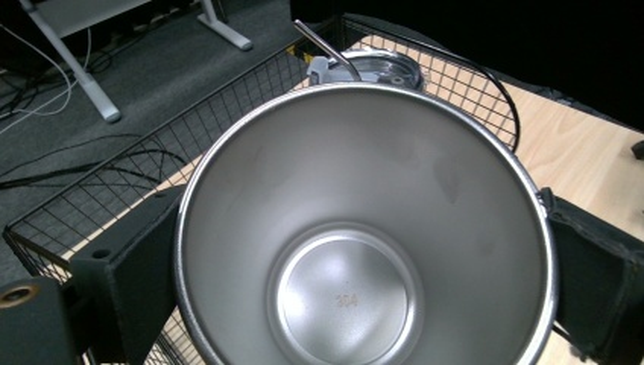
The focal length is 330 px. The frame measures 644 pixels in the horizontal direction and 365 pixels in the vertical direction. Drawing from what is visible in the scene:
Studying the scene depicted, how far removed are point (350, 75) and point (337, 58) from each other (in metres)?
0.016

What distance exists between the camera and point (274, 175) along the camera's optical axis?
10.0 centimetres

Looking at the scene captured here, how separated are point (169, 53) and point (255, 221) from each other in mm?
2013

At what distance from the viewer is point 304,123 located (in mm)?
97

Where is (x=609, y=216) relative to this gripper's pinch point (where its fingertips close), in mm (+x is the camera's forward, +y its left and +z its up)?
(242, -303, -29)

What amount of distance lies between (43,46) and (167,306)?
216.3 cm

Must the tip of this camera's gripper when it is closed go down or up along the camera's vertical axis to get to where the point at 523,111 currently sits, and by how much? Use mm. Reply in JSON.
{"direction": "up", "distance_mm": 107}

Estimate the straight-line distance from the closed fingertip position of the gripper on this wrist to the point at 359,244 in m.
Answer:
0.016

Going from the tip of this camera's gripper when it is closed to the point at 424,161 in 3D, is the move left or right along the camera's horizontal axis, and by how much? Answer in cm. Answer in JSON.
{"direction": "right", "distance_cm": 2.1}

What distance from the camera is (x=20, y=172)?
1.335m

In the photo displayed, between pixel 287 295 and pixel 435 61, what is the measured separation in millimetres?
538

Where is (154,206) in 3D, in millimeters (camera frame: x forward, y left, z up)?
(78, 40, -6)

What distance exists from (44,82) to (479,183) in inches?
89.38

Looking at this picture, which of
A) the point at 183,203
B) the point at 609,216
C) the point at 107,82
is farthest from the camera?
the point at 107,82

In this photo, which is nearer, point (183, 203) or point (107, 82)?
point (183, 203)

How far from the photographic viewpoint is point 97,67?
1.765 metres

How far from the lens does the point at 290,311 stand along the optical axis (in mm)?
107

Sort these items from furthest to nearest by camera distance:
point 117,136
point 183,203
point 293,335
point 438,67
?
point 117,136
point 438,67
point 293,335
point 183,203

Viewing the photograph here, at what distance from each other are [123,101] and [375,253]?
1.802 metres

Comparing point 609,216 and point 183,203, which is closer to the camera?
point 183,203

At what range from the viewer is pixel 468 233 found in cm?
9.4

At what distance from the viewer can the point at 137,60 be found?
5.830 feet

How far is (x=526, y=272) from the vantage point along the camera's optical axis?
7.8cm

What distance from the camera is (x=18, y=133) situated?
148.7 centimetres

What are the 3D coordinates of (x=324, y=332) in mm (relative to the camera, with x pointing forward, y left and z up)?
(104, -1, -47)

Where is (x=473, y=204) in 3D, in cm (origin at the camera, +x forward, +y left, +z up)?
(9.2, -4.2, -0.6)

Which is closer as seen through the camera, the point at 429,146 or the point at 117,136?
the point at 429,146
